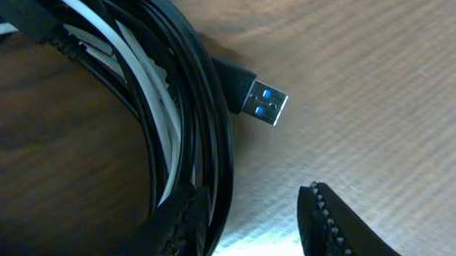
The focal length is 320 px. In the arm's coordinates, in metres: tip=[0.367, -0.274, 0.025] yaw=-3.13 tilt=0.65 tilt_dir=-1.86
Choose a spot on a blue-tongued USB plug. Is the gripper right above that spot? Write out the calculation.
Blue-tongued USB plug: at (265, 102)
Spot straight below the gripper: (234, 186)
Error right in the image ≈ 0.008 m
Error up in the image ≈ 0.033 m
Image right, in the arm's axes = (cos(yaw), sin(yaw)) = (cos(-3.13), sin(-3.13)) = (-1.000, -0.012)
Image up, in the arm's axes = (-sin(yaw), cos(yaw)) = (0.012, -1.000)
Move = error right × image right + error up × image up = 0.008 × (-1.000, -0.012) + 0.033 × (0.012, -1.000) = (-0.008, -0.033) m
Goal = tip + move = (0.367, -0.274) + (-0.008, -0.033) = (0.359, -0.307) m
Distance to move = √((-0.008)² + (-0.033)²) = 0.034 m
Lined up (within 0.02 m)? 0.034 ≥ 0.02, so no
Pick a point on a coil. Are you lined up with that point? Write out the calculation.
Coil: at (218, 157)
Spot straight below the gripper: (234, 186)
Error right in the image ≈ -0.010 m
Error up in the image ≈ 0.013 m
Image right, in the arm's axes = (cos(yaw), sin(yaw)) = (cos(-3.13), sin(-3.13)) = (-1.000, -0.012)
Image up, in the arm's axes = (-sin(yaw), cos(yaw)) = (0.012, -1.000)
Move = error right × image right + error up × image up = -0.010 × (-1.000, -0.012) + 0.013 × (0.012, -1.000) = (0.010, -0.013) m
Goal = tip + move = (0.367, -0.274) + (0.010, -0.013) = (0.377, -0.287) m
Distance to move = √(0.010² + (-0.013)²) = 0.016 m
Lined up (within 0.02 m)? 0.016 < 0.02, so yes
